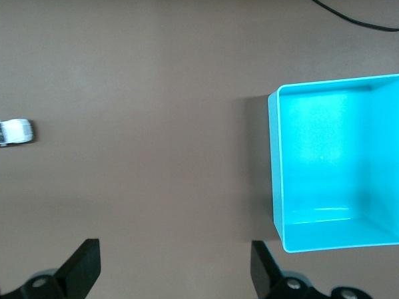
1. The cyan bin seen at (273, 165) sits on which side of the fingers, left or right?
right
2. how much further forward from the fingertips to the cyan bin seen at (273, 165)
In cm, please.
37.1 centimetres
